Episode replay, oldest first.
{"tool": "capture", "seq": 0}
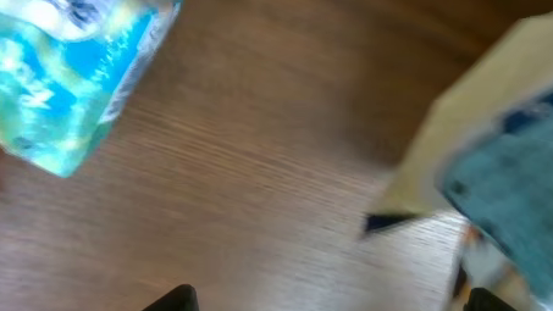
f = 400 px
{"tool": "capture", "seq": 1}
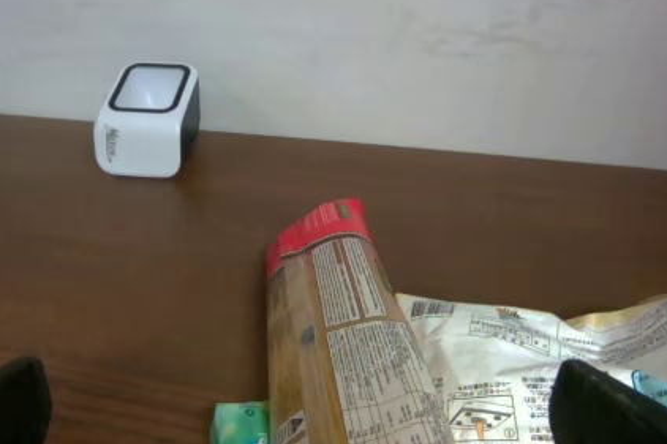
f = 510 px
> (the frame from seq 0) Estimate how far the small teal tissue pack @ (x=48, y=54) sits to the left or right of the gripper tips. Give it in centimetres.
left by 8.0
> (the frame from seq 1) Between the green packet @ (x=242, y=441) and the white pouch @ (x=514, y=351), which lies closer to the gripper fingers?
green packet
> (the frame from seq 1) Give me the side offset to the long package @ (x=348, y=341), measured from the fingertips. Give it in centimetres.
right by 2.5
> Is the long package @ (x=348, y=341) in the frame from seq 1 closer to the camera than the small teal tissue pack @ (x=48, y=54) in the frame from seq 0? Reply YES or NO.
NO
